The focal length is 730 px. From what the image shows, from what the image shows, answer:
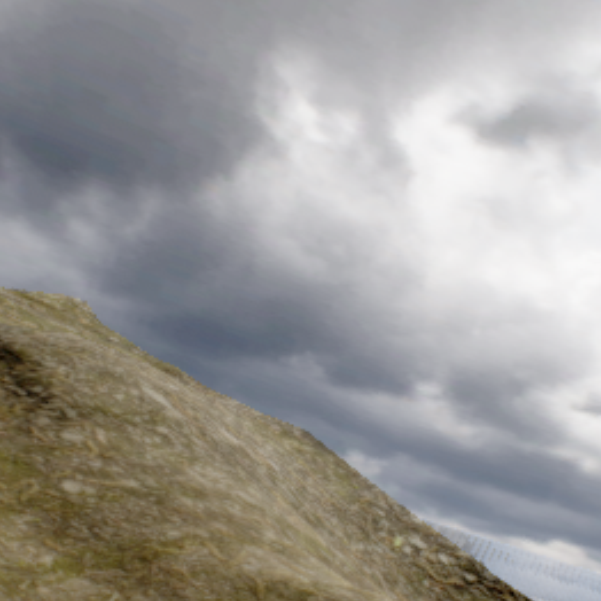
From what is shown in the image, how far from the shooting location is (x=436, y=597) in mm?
35850

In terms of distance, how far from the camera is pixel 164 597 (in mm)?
16353

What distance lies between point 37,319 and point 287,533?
31931 millimetres

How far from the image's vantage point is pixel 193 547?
752 inches

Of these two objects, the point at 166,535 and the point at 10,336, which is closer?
the point at 166,535

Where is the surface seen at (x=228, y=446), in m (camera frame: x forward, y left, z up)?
(33.01, 3.32, -6.91)

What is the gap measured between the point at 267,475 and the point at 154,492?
12142 mm

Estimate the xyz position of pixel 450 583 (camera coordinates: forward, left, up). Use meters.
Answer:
(37.27, -7.94, -15.21)

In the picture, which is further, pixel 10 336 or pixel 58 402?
pixel 10 336

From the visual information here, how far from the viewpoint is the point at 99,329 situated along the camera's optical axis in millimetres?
62887

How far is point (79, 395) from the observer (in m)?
28.7

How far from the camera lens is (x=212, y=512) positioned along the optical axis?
74.1ft

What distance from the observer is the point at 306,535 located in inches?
1134

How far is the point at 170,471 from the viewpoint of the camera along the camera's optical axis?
82.0ft

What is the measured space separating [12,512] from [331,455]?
31.0m

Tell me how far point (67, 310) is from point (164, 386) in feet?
104

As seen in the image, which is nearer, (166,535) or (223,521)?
(166,535)

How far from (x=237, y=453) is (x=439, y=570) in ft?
45.1

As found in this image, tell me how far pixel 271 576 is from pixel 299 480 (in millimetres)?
19801

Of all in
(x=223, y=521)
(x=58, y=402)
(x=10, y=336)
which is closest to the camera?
(x=223, y=521)

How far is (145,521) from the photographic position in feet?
65.5

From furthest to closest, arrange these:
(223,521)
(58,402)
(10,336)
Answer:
(10,336), (58,402), (223,521)

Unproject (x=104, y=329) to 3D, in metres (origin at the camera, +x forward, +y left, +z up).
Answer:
(63.64, 17.03, -3.01)
